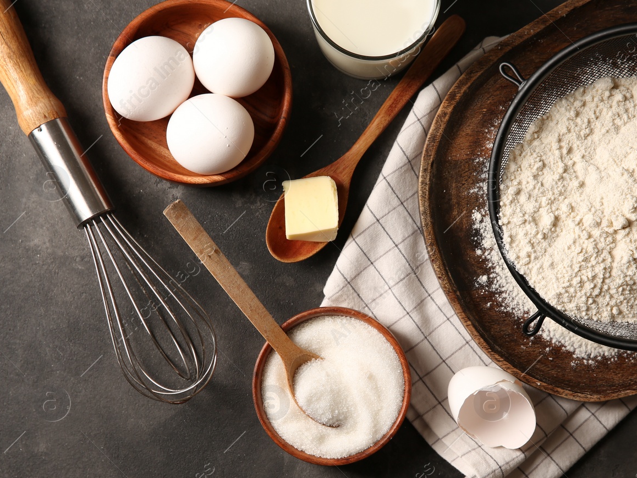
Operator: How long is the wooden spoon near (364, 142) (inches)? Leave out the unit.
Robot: 8.1
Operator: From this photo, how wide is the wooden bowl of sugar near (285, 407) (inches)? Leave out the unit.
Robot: 4.0
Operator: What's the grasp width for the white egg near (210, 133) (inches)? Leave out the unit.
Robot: 1.9
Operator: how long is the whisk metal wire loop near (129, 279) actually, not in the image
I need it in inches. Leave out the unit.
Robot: 8.6
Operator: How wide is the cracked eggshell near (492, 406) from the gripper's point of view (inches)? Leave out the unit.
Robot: 1.9
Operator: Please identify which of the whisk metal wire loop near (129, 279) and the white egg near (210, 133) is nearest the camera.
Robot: white egg
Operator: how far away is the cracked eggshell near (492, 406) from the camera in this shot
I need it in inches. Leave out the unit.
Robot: 15.2
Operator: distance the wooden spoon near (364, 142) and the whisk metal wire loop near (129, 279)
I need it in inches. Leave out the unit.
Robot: 7.6
